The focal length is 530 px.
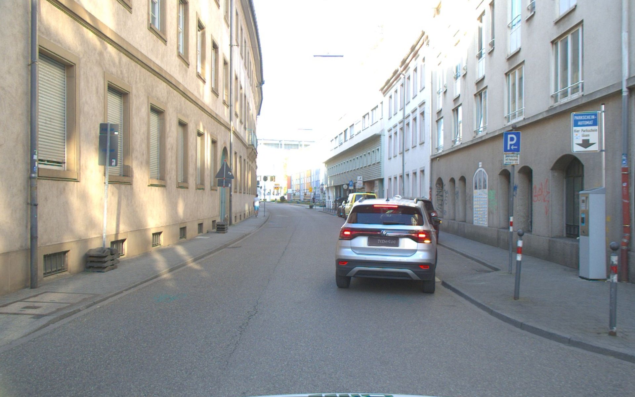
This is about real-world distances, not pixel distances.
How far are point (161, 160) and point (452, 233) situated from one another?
39.4ft

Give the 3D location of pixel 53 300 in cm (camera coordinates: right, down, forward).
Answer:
(-392, 146, 778)

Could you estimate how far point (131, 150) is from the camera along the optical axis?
44.8 feet

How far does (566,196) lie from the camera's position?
1334cm

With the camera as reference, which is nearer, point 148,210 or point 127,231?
point 127,231

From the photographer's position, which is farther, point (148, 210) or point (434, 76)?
point (434, 76)

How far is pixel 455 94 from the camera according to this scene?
76.0ft

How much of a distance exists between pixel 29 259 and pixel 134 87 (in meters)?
6.10

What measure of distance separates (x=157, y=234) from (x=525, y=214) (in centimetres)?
1090

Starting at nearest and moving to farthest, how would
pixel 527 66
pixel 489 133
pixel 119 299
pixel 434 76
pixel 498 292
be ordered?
pixel 119 299 < pixel 498 292 < pixel 527 66 < pixel 489 133 < pixel 434 76

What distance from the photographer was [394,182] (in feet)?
129

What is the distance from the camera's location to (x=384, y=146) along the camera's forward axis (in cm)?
4333

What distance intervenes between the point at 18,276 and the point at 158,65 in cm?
833

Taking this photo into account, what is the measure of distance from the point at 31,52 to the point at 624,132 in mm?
10621

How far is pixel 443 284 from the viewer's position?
1000cm

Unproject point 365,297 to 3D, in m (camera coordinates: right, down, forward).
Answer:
(0.67, 1.53, 8.33)

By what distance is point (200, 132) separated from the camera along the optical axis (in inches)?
876

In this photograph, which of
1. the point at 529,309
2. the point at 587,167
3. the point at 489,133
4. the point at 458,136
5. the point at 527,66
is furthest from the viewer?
the point at 458,136

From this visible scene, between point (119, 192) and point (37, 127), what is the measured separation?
156 inches

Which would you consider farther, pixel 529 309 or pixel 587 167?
pixel 587 167

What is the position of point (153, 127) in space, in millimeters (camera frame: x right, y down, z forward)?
(-5049, -1931, 15978)

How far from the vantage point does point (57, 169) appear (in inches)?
389

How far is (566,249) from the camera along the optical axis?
12393 millimetres
